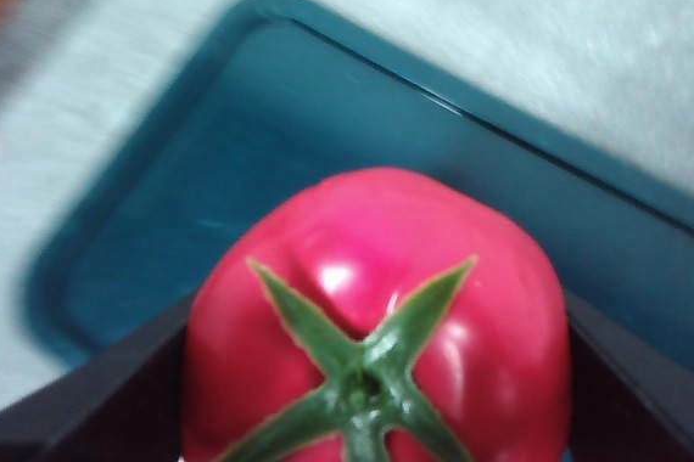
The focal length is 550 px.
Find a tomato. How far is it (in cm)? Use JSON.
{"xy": [356, 341], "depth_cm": 7.2}
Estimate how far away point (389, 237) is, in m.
0.08
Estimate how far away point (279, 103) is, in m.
0.22
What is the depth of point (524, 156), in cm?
20.1
